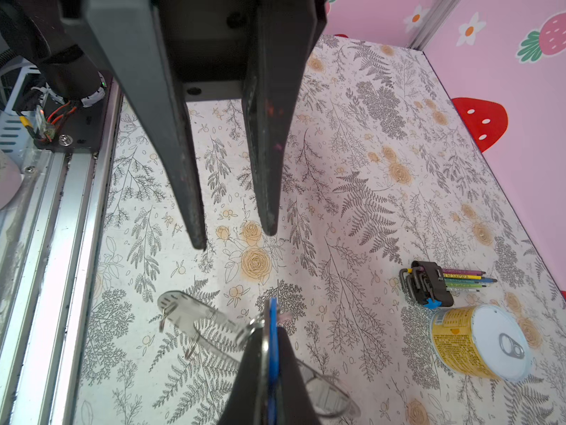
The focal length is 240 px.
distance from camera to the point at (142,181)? approx. 30.8 cm
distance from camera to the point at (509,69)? approx. 52.1 cm
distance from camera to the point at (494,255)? approx. 43.2 cm
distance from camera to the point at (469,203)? approx. 46.9 cm
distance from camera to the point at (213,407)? approx. 23.9 cm
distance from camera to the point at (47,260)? approx. 24.4 cm
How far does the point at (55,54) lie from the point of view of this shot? approx. 25.1 cm
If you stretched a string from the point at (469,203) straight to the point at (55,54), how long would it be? approx. 66.4 cm
